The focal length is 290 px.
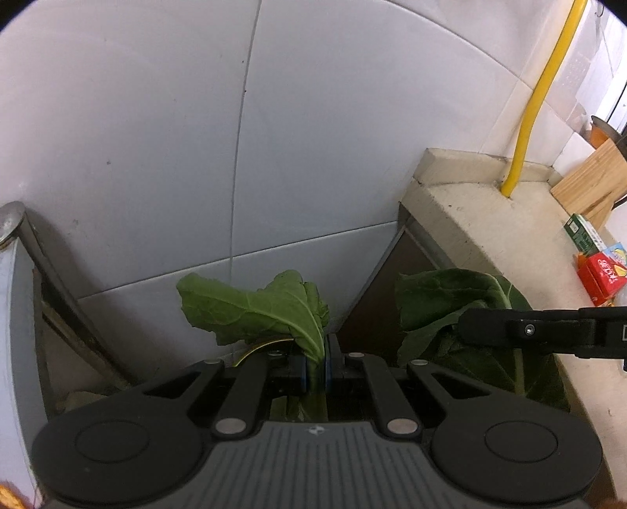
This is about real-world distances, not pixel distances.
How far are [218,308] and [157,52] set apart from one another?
0.469 feet

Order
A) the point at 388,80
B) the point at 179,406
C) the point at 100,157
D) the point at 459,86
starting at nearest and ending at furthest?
1. the point at 179,406
2. the point at 100,157
3. the point at 388,80
4. the point at 459,86

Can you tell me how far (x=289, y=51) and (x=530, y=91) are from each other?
356 mm

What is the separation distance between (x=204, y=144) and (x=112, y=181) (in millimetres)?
68

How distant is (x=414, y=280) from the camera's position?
0.609ft

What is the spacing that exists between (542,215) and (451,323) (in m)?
0.412

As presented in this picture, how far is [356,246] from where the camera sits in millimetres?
373

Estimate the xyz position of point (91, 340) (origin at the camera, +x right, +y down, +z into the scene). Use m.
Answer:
(-0.214, 0.065, 0.214)

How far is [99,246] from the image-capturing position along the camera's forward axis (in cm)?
18.1

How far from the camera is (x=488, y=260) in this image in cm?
25.3

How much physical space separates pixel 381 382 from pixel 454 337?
9.0 cm

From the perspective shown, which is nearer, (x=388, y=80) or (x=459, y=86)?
(x=388, y=80)

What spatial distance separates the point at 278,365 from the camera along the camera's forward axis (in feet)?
0.337

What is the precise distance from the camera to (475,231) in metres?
0.274

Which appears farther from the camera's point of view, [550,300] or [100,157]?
[550,300]

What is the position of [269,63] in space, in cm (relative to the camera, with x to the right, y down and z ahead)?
(-2.8, -12.8, 14.4)

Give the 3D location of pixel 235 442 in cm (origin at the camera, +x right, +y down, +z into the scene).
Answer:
(-1.7, 3.6, 5.3)

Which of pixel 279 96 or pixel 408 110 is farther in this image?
pixel 408 110

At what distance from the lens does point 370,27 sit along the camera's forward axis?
0.472ft

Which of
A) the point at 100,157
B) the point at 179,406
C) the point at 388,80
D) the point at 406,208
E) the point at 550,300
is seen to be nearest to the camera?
the point at 179,406

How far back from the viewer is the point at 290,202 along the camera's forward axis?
0.843 feet

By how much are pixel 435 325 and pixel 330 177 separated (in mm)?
162

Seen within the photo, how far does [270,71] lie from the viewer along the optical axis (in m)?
0.150
